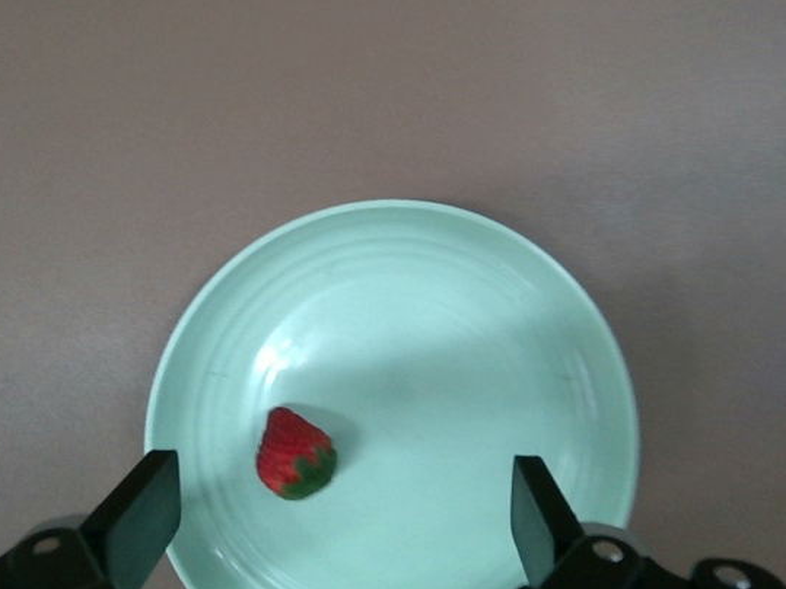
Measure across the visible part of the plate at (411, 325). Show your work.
Actual size: about 19.6 cm
Opposite edges: (149, 408), (635, 408)
Apparent size = 635 - 149 = 486 px
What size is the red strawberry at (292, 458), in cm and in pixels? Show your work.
Actual size: about 3.1 cm
Opposite edges: (263, 438), (327, 481)
Apparent size = sqrt((327 - 263)^2 + (481 - 438)^2) = 77 px
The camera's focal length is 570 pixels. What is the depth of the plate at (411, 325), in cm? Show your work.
Distance = focal length * actual size / apparent size = 570 * 19.6 / 486 = 23.0 cm
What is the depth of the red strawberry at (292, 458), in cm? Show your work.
Distance = focal length * actual size / apparent size = 570 * 3.1 / 77 = 22.9 cm
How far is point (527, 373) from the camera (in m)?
0.248
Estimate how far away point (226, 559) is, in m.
0.236
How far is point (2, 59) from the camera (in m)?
0.253
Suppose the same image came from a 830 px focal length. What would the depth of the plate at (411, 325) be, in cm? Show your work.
Distance = focal length * actual size / apparent size = 830 * 19.6 / 486 = 33.5 cm
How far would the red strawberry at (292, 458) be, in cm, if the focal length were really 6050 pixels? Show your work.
Distance = focal length * actual size / apparent size = 6050 * 3.1 / 77 = 243.6 cm
